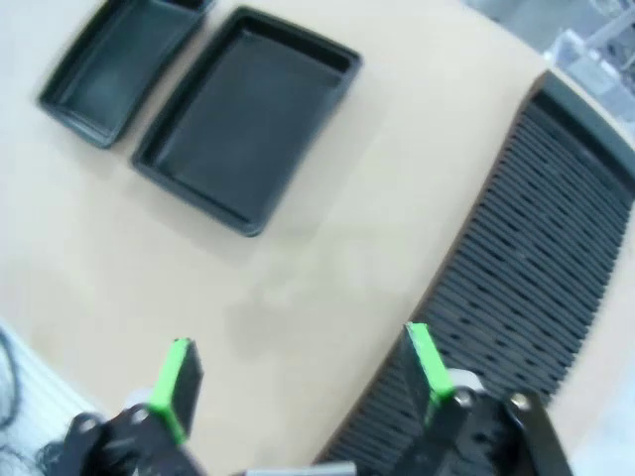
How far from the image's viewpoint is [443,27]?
1.056 ft

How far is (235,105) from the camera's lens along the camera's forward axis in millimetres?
312

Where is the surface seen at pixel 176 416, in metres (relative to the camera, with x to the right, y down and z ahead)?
(-0.045, 0.053, 0.099)

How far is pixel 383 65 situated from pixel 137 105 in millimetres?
241

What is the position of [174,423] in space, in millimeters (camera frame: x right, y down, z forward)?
(-44, 54, 95)

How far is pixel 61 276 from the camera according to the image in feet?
1.014

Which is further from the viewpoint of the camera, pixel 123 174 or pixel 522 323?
pixel 123 174

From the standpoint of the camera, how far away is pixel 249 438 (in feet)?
1.002

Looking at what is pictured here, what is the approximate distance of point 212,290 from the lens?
0.310 meters

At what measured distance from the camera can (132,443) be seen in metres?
0.080

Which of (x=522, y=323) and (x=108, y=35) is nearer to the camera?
(x=522, y=323)

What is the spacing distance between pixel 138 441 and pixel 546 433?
11.1 cm

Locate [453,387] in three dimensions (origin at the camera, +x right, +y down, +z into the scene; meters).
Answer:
(0.041, 0.043, 0.099)

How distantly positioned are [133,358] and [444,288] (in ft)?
0.970

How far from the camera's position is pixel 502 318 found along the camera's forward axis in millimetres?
288

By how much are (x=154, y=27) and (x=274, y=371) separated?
38.0 centimetres

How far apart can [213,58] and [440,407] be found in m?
0.335

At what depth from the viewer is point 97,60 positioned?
0.313 m

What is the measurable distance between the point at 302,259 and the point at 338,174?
82 mm

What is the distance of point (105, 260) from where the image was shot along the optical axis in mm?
310
